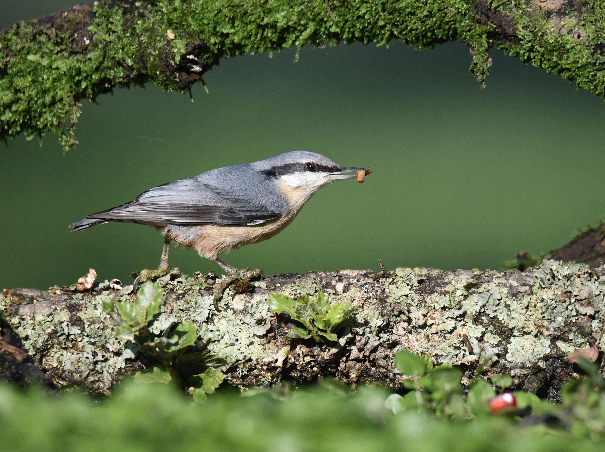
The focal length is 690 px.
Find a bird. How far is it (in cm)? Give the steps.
Position in the image: (226, 206)
Opposite edges: (74, 230), (369, 170)
Size in pixels = √((369 - 74)² + (230 - 170)²) = 301 px
Actual size ≈ 13.3 cm
Depth = focal length × actual size / size in pixels = 690 × 13.3 / 301 = 30.5 cm
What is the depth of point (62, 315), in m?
0.230
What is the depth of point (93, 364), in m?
0.227
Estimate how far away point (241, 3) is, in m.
0.256
